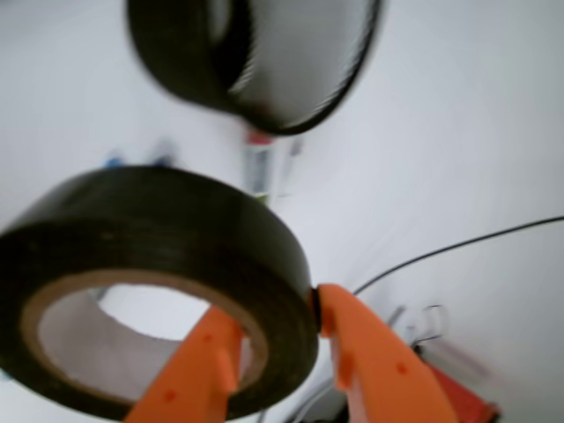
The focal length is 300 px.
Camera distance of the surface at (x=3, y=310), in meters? Close to 0.07 meters.
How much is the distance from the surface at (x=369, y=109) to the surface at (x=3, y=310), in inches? 13 inches
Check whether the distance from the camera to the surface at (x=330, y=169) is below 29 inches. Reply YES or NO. YES
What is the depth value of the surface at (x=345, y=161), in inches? Somewhere near 13 inches.
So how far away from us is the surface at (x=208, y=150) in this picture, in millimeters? 228 millimeters, roughly.
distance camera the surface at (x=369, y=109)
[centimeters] The camera is 33 centimeters from the surface at (x=369, y=109).
